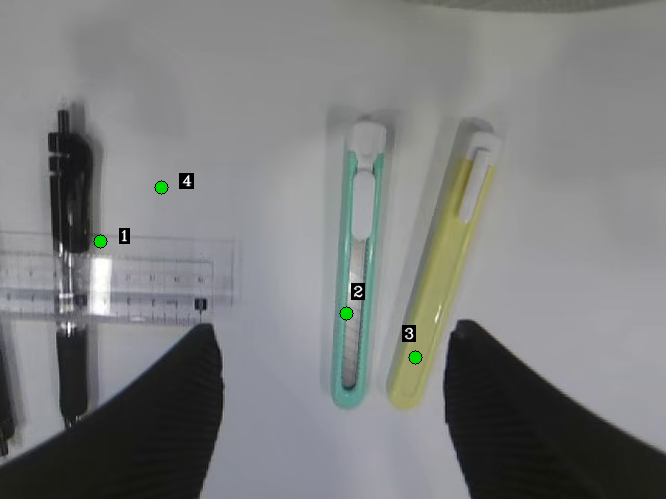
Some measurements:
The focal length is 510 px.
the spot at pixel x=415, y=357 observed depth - 230 mm
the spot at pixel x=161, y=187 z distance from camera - 219 mm
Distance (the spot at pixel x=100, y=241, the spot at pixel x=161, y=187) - 36 mm
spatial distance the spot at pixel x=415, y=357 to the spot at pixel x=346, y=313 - 37 mm
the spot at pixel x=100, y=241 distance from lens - 222 mm
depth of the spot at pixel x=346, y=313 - 227 mm
